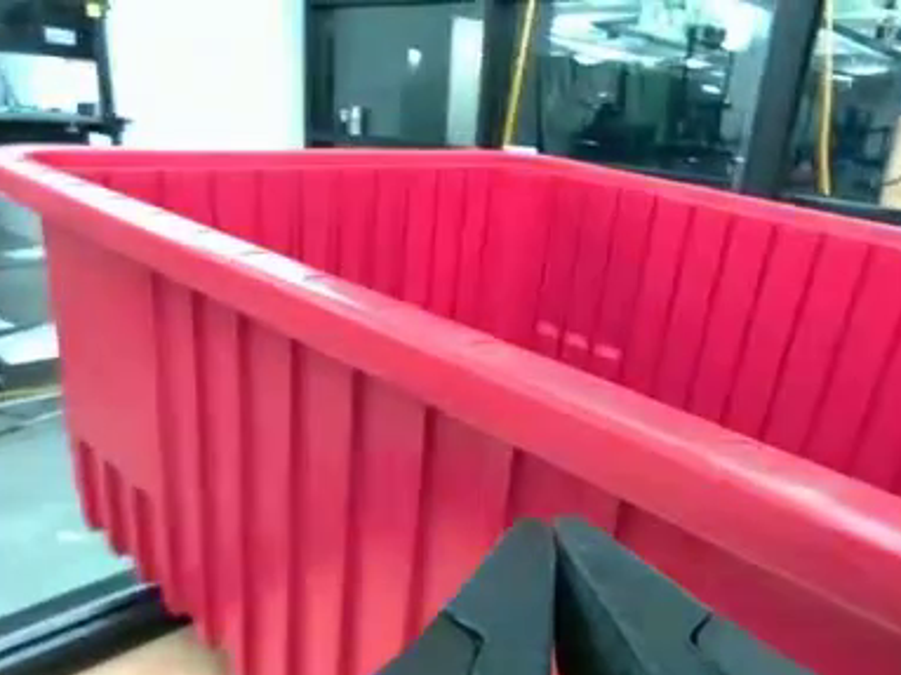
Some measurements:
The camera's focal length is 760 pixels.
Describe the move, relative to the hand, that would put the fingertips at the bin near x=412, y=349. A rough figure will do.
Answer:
left: 23 mm / up: 10 mm / forward: 86 mm
